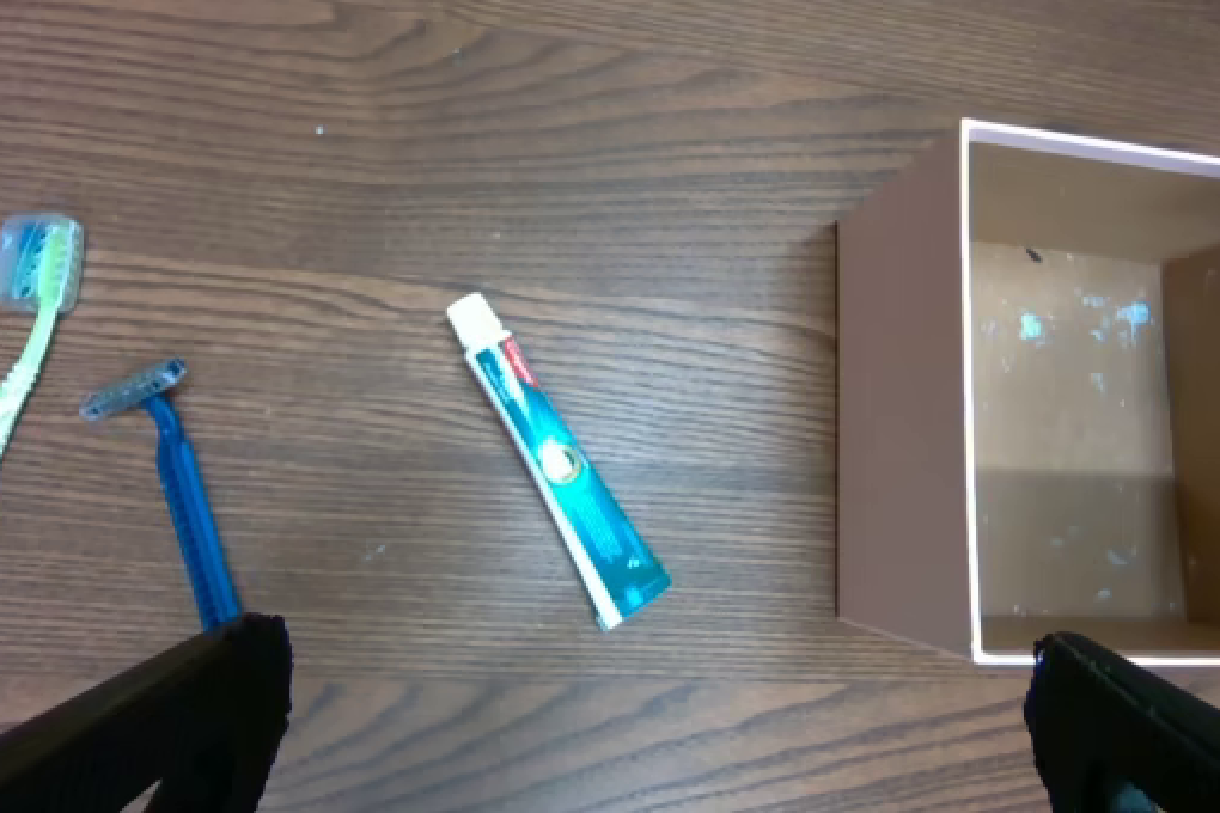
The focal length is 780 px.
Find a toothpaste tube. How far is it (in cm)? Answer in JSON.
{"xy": [623, 575], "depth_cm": 31.5}
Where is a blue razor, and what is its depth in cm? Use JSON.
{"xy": [139, 390], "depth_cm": 28.1}
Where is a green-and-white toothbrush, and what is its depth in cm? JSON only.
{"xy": [39, 252], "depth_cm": 28.3}
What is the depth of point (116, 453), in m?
0.291
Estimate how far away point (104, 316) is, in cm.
29.8
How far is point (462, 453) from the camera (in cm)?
31.8
